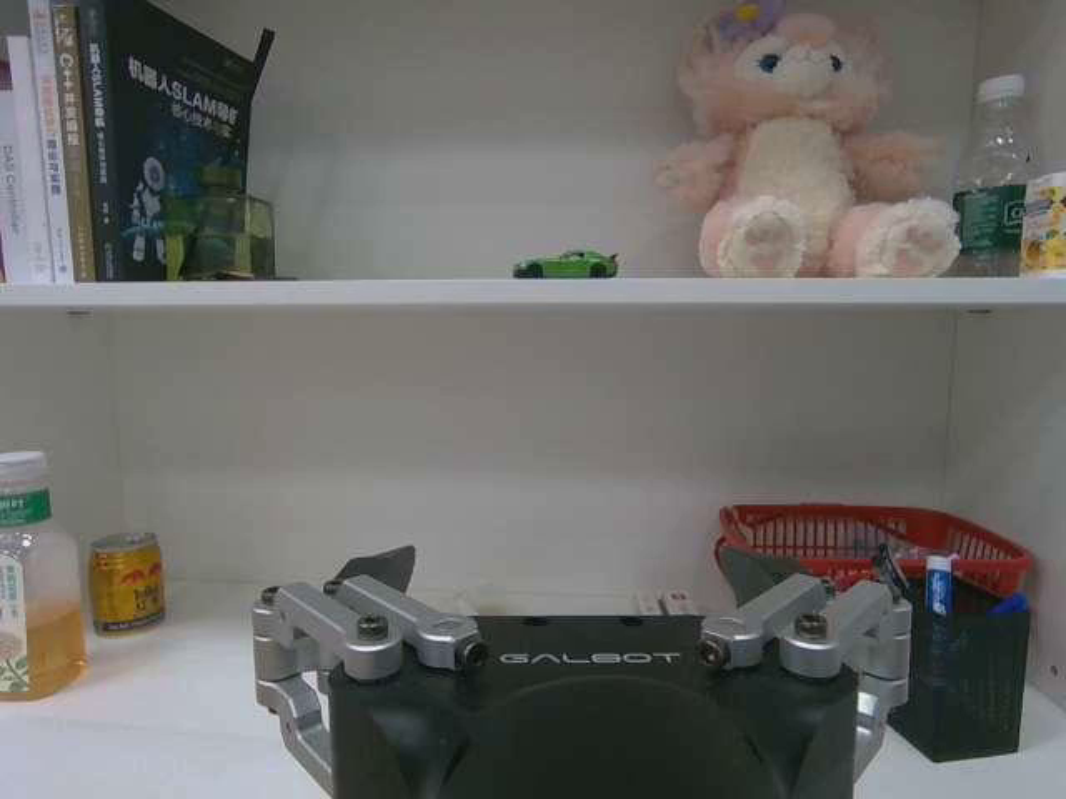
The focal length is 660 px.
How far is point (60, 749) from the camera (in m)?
0.485
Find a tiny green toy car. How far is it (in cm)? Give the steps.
Location: (567, 262)
Edge pixels: (518, 264), (617, 264)
Size in pixels = 617 − 518 = 99 px
Physical size ≈ 7.6 cm
Depth = focal length × physical size / size in pixels = 660 × 7.6 / 99 = 50.7 cm
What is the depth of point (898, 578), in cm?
50.9
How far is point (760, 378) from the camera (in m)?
0.718
